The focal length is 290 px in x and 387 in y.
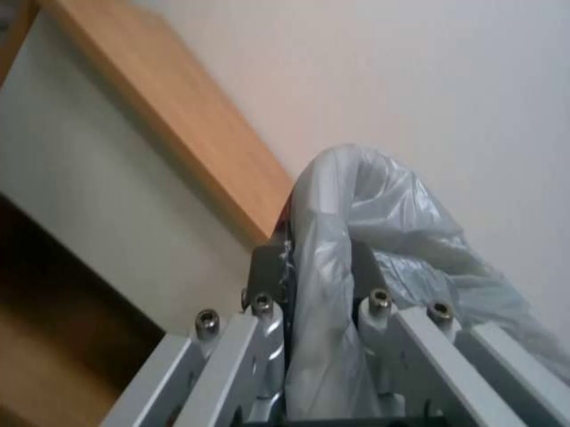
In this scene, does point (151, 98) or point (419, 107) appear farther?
point (419, 107)

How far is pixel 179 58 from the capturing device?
450mm

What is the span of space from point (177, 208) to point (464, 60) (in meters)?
0.624

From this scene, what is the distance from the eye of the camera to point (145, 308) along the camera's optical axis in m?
0.350

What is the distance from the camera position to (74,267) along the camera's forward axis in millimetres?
558

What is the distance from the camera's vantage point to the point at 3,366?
1.305 feet

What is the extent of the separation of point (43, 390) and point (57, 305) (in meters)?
0.117

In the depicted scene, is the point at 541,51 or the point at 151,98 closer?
the point at 151,98

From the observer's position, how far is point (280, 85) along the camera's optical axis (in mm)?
594

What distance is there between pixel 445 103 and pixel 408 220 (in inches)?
22.18

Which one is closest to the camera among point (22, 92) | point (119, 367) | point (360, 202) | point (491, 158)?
point (360, 202)

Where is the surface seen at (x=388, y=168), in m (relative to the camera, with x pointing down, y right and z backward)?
(-0.021, 0.060, -0.169)

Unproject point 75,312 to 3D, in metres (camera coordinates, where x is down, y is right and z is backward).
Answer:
(0.131, -0.381, -0.512)

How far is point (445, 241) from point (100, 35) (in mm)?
317

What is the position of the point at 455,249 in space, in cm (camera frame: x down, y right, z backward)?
(1.6, 10.6, -17.9)

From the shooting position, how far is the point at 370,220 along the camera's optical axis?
0.172 metres

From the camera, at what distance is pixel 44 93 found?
27.2cm

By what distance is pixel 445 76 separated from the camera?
612 mm

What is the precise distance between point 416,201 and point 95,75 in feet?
0.962

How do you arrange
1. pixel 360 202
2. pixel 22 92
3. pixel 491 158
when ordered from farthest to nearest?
pixel 491 158, pixel 22 92, pixel 360 202

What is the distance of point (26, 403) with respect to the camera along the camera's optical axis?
0.395 metres

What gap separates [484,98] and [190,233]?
2.163 ft
